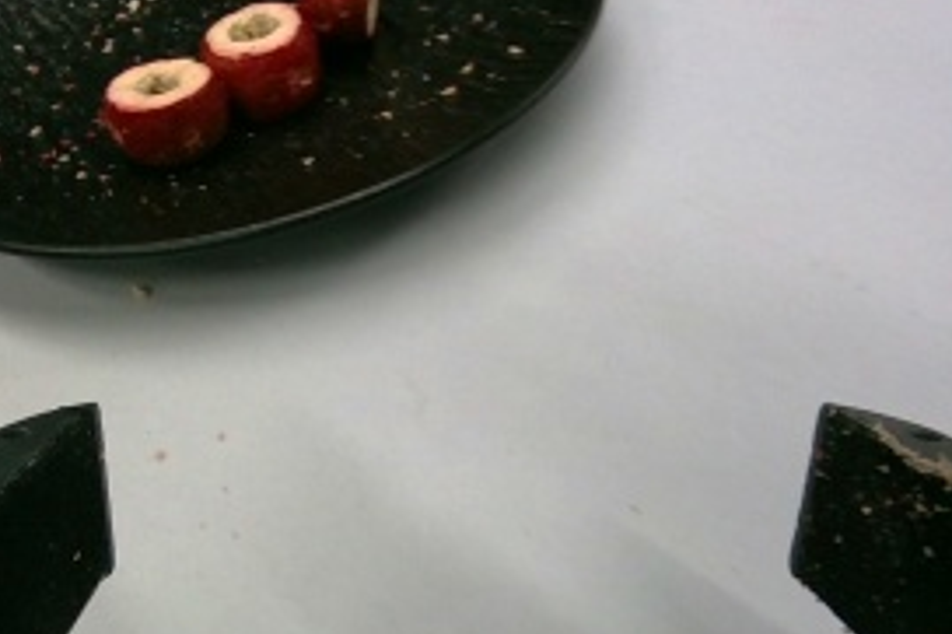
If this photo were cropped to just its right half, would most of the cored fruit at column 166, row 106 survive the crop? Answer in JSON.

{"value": "no"}

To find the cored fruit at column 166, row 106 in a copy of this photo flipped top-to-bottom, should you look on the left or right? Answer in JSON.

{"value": "left"}

